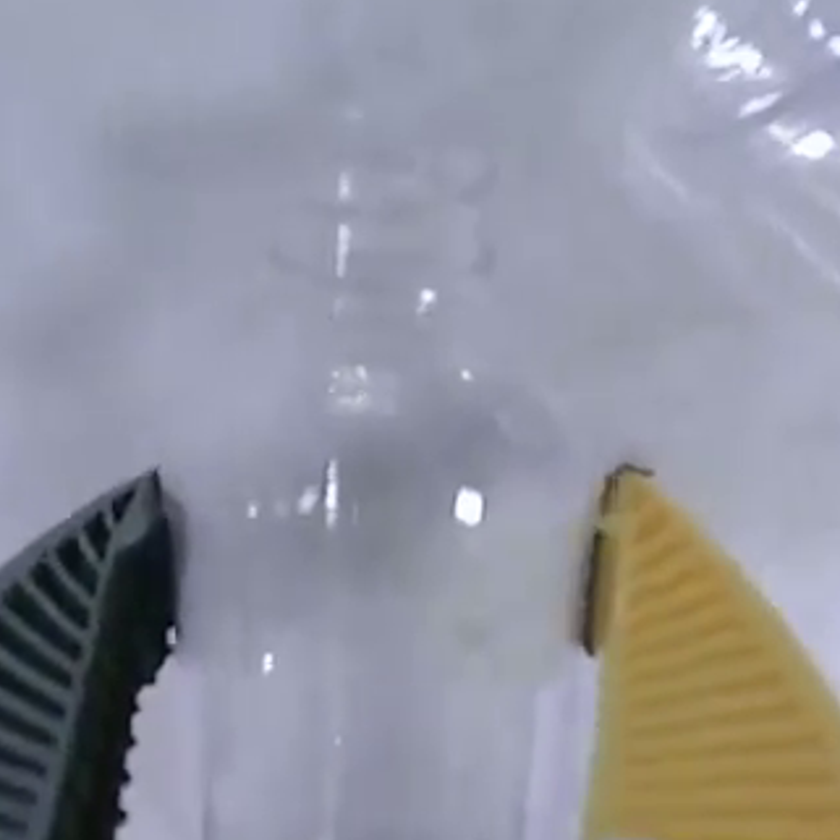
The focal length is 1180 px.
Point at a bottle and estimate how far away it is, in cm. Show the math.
Pixel: (380, 563)
Opposite edges: (196, 504), (567, 525)
Size in the image = sqrt((567 - 196)**2 + (525 - 504)**2) = 372 px
True size ~ 4.4 cm
Depth = focal length * true size / size in the image = 1180 * 4.4 / 372 = 14.0 cm
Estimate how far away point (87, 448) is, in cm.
14.2
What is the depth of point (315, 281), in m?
0.133
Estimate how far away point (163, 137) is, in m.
0.129
